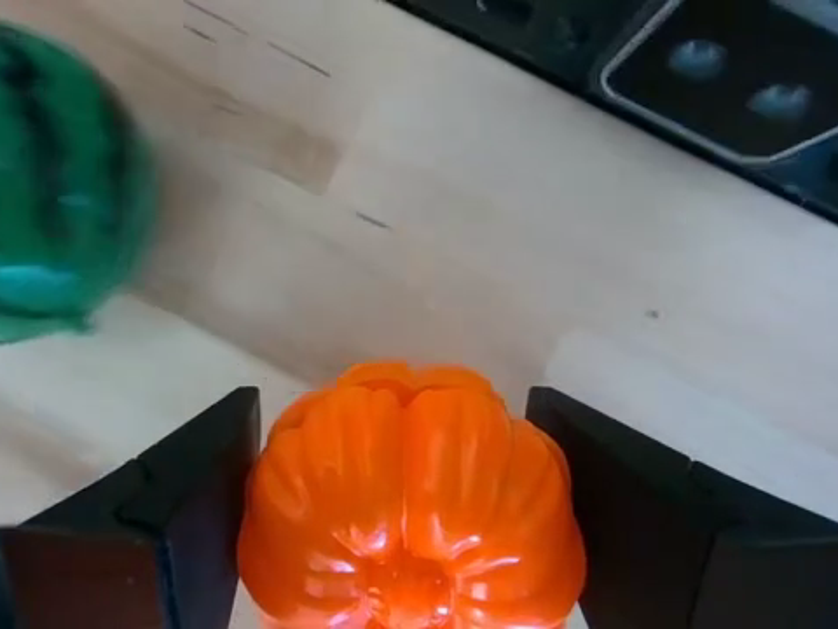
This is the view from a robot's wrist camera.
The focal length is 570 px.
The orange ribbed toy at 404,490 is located 3.3 centimeters from the end effector's fingertips.
